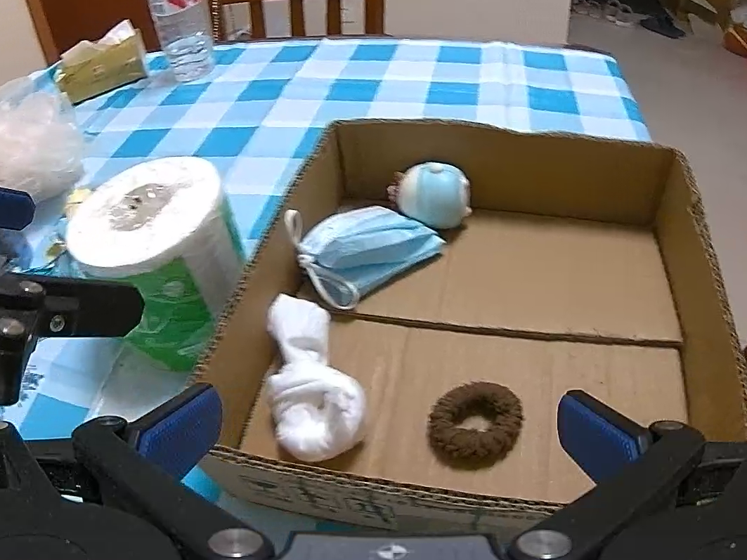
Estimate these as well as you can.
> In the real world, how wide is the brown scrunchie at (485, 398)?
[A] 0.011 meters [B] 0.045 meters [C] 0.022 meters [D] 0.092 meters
B
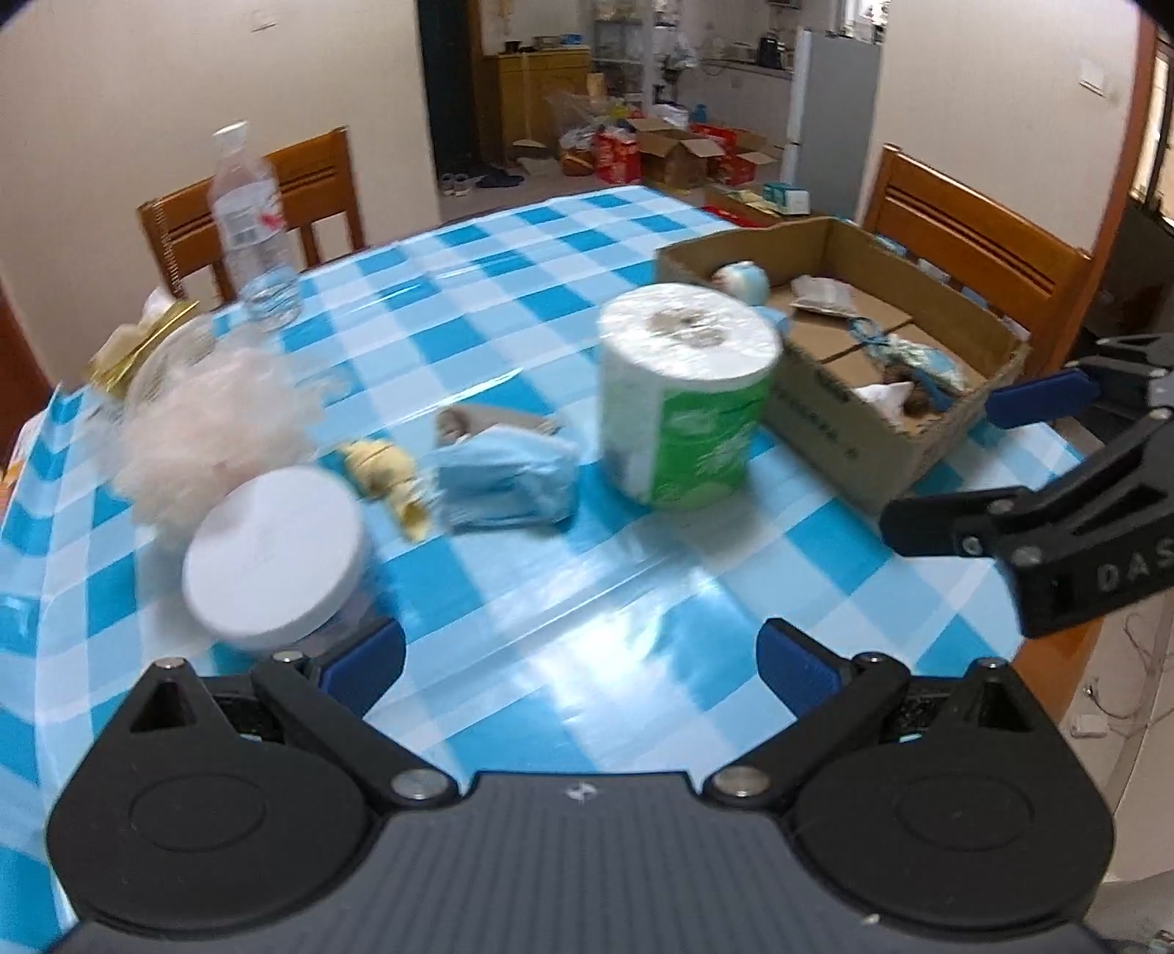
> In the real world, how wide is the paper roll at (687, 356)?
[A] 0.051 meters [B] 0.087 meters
B
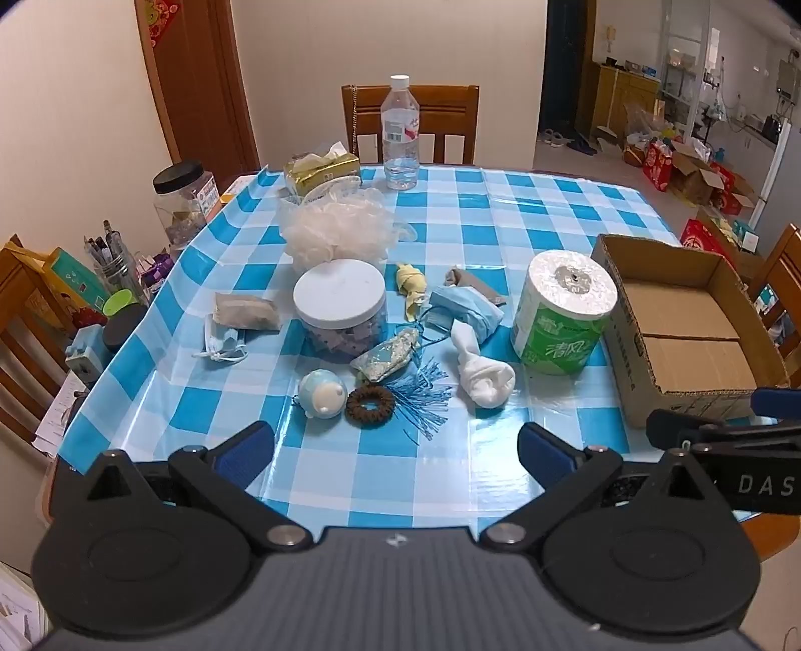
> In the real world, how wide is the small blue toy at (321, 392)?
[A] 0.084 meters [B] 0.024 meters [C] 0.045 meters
C
